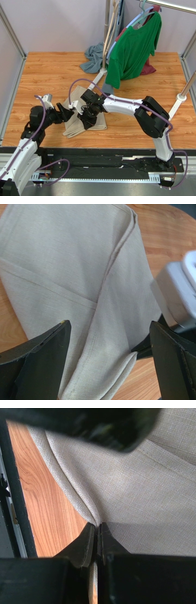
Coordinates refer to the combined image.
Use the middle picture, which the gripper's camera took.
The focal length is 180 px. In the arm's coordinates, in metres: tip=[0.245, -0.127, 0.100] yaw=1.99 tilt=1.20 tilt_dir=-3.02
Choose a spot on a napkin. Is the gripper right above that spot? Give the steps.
Napkin: pixel (69, 265)
Going straight down, the gripper lands at: (68, 331)
Offset right in the picture ~ -0.006 m
Offset up in the picture ~ 0.086 m
Picture right, in the arm's axes = (cos(yaw), sin(yaw)) = (cos(1.99), sin(1.99)) = (-0.407, 0.913)
Picture up, in the arm's axes = (-sin(yaw), cos(yaw)) = (-0.913, -0.407)
Move = offset right * picture right + offset up * picture up = -0.006 * (-0.407, 0.913) + 0.086 * (-0.913, -0.407) = (-0.076, -0.040) m
Target = tip + move = (0.245, -0.127) + (-0.076, -0.040) = (0.169, -0.167) m
Length of the move = sqrt((-0.076)**2 + (-0.040)**2) = 0.086 m
Lined up (within 0.02 m)? 0.086 >= 0.02, so no
